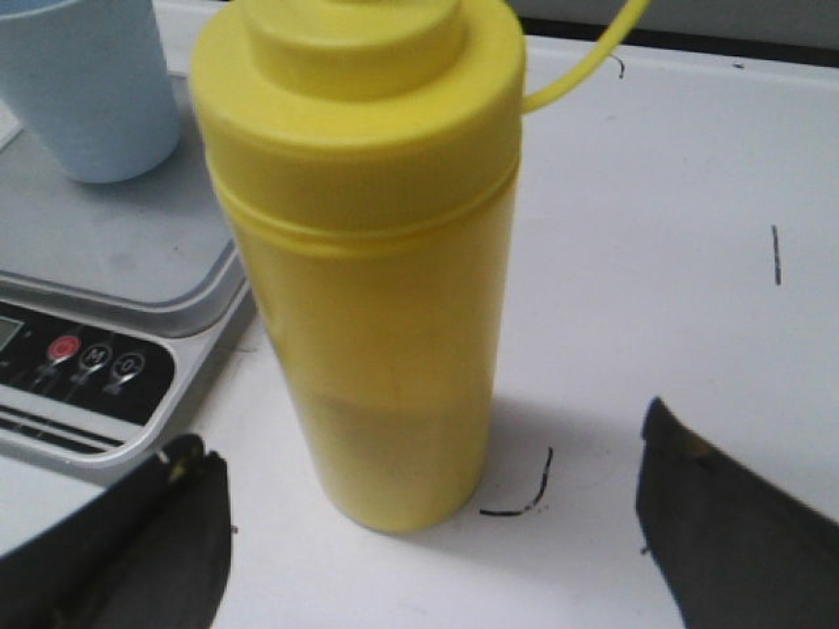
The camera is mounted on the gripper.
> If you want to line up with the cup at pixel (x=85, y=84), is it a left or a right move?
Left
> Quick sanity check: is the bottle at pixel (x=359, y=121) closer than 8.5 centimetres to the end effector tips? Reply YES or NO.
YES
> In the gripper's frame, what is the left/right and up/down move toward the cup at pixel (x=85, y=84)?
Left 0.13 metres; up 0.06 metres
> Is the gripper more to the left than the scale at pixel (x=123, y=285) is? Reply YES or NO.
NO
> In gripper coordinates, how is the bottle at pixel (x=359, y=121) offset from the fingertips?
Left 0.01 metres; up 0.06 metres; forward 0.01 metres
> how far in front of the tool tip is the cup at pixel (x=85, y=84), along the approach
About 0.16 metres
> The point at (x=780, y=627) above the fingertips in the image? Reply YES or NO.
NO
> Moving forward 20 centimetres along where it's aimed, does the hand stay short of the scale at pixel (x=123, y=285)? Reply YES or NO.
NO
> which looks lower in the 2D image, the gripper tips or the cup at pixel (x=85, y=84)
The gripper tips
